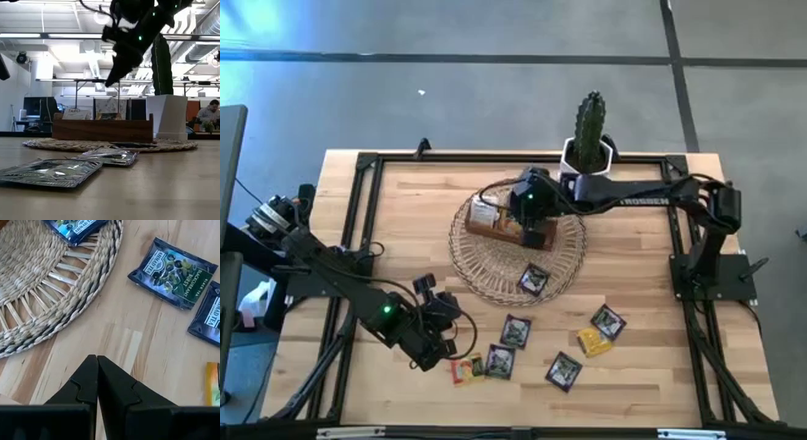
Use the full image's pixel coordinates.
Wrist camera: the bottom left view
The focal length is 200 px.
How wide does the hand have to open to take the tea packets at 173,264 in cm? 7.0
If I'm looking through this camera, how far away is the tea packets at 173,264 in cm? 21.8
